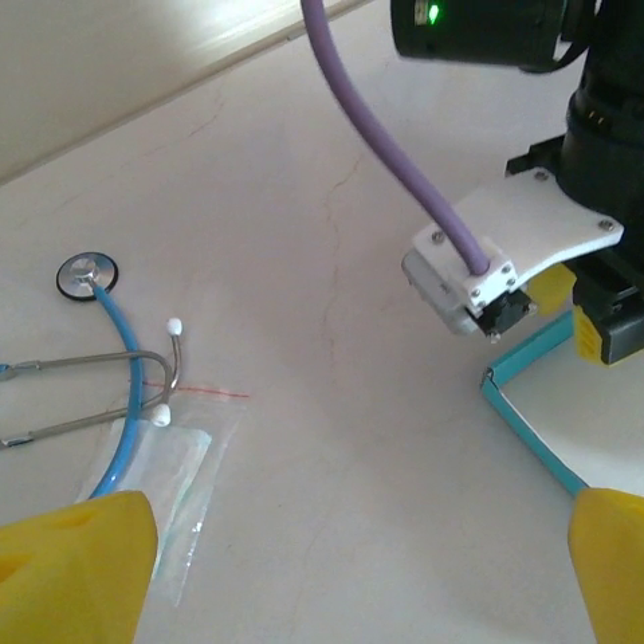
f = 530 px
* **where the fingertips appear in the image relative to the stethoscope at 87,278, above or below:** below
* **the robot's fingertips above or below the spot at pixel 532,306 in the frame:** below
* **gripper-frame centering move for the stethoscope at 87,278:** left by 20.8 centimeters; down by 7.4 centimeters
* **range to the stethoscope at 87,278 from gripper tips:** 38.0 centimeters
